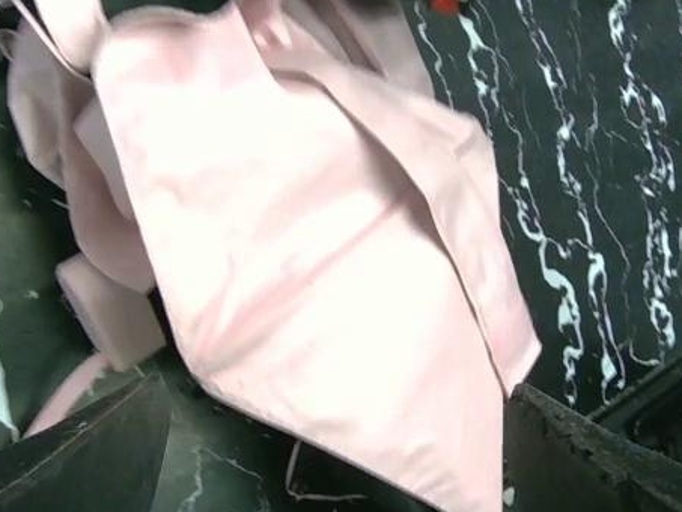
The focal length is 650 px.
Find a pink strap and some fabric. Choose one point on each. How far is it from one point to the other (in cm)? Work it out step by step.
Pink strap: at (363, 95), depth ~ 21.5 cm
Fabric: at (247, 142), depth ~ 19.9 cm
Gap in the image plane ~ 4.1 cm
Depth gap = 21.5 - 19.9 = 1.6 cm
Straight-line distance = sqrt(gap in the image plane**2 + depth gap**2) = sqrt(4.1**2 + 1.6**2) = 4.4 cm
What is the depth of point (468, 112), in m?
0.411
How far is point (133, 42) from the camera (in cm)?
19.1
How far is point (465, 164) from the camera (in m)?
0.239
